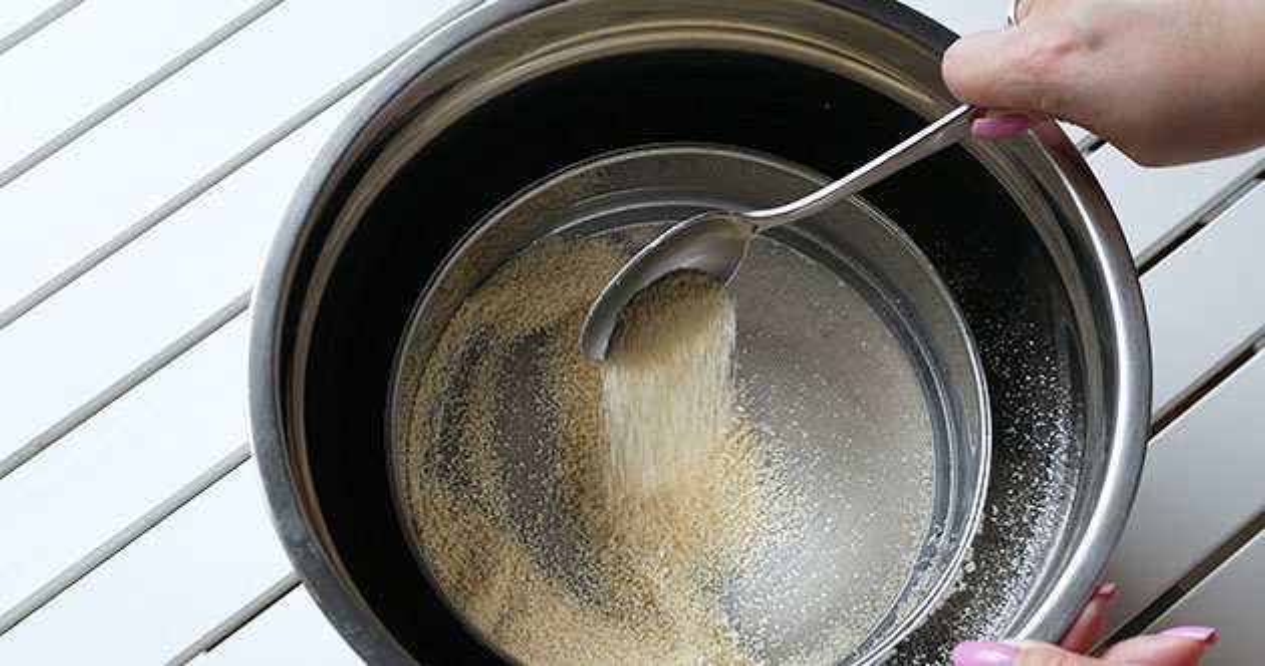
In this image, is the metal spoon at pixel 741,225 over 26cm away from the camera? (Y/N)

Y

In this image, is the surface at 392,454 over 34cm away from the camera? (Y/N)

Y

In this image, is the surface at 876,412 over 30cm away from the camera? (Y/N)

Y

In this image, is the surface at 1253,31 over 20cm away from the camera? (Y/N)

Y

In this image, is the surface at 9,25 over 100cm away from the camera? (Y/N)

N

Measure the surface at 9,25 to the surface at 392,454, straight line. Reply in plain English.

Straight-line distance, the surface at 9,25 to the surface at 392,454: 21.2cm.

